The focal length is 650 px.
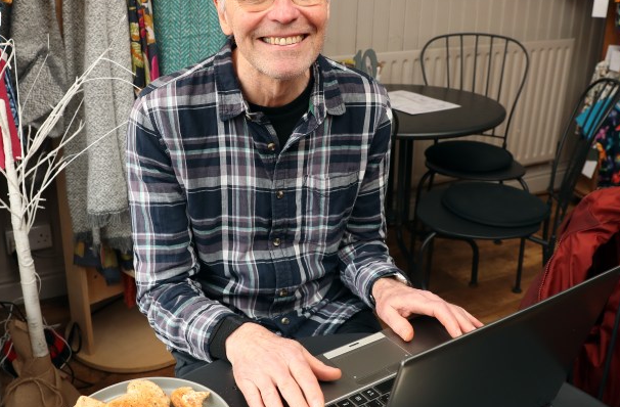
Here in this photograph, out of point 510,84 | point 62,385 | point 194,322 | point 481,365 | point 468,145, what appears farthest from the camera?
point 510,84

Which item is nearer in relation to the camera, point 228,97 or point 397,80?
point 228,97

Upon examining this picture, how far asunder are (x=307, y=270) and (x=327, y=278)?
0.08 meters

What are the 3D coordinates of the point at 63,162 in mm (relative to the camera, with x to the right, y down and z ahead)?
(-761, -129, 2012)

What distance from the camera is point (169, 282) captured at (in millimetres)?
1237

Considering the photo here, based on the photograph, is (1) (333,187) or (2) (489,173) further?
(2) (489,173)

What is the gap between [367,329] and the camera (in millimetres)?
1366

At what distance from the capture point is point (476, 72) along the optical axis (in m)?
3.49

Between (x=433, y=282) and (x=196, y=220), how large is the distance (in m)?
1.90

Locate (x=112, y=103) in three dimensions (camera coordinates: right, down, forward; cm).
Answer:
(-59, -30, 195)

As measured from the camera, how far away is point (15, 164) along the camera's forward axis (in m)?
2.03

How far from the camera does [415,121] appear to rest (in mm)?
2516

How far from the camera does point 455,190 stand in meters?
2.62

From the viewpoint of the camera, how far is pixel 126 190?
6.73 ft

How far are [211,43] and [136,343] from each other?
1122mm

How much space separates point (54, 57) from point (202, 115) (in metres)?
0.89

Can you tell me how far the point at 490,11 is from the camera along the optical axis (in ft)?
11.3

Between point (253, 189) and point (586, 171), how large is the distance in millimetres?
2910

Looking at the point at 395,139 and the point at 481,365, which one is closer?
the point at 481,365

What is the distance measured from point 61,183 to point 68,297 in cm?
66

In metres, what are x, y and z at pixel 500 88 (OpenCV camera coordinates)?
(1.05, -0.63, 3.56)

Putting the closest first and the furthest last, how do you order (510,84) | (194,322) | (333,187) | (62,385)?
(194,322) < (333,187) < (62,385) < (510,84)

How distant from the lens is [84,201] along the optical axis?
2.07 m
